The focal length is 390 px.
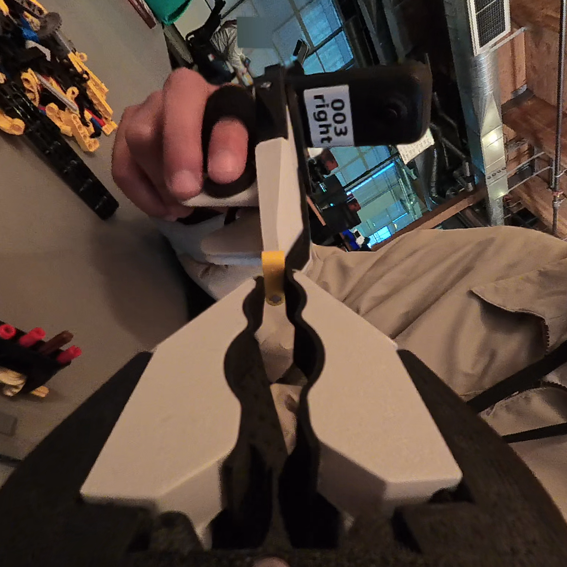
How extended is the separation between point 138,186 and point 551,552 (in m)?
0.239

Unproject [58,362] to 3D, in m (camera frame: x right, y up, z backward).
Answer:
(-0.094, -0.034, -0.159)

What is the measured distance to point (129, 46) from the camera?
0.721m

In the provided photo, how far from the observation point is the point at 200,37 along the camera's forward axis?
4.879 meters

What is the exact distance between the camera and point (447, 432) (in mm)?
73

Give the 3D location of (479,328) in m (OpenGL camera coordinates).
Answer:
(0.201, -0.048, -0.396)

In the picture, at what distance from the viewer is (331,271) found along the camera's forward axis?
0.471 m

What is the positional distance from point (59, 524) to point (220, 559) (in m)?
0.027

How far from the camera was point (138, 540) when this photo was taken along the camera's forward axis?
55 mm

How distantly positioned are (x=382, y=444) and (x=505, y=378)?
35.4 centimetres

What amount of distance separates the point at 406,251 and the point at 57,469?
0.456 meters

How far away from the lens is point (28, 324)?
7.75 inches

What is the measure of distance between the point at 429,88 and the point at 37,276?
9.96 inches

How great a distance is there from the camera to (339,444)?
2.76 inches

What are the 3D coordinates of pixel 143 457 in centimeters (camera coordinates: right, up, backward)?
(-2.5, -3.2, -6.7)

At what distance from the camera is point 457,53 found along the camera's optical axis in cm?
396.3

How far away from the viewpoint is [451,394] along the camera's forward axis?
0.269ft
